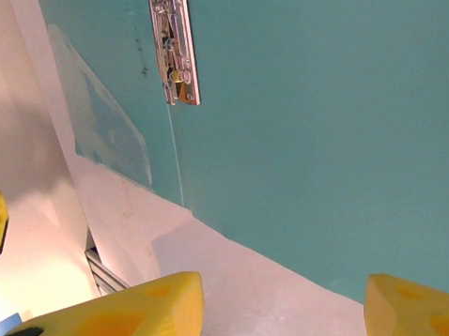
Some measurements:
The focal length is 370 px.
Question: Gripper needs to face the silver metal clip located at (171, 23). What's the shift across and up/down? A rough figure will do.
Answer: Left 0.08 metres, up 0.04 metres.

Question: Estimate the distance from the camera to the silver metal clip located at (171, 23). A rough figure will do.
Answer: Approximately 0.25 metres.

